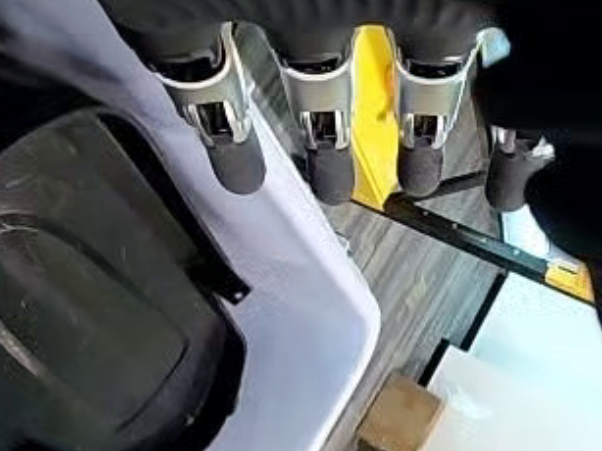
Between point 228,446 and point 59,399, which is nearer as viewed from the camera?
point 59,399

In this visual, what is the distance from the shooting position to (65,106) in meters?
0.30

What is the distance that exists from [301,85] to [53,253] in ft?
0.74

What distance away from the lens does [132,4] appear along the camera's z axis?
101 mm

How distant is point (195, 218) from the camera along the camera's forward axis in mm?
362

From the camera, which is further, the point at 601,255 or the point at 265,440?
the point at 265,440

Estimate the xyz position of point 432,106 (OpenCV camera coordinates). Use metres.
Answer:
(0.033, -0.029, 0.156)

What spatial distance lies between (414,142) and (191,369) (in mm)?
289

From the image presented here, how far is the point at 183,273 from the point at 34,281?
0.286 ft

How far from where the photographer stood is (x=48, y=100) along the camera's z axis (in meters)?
0.30

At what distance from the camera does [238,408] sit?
0.47 m

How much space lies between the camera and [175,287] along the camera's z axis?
393 millimetres

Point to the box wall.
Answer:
[310,324]

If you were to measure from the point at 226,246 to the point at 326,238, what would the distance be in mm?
72

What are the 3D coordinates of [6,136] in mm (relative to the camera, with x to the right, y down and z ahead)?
(-123, -36, 284)

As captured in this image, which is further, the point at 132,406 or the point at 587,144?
the point at 132,406

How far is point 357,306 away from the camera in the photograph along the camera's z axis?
0.46 metres

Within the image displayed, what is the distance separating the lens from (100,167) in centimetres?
33.6
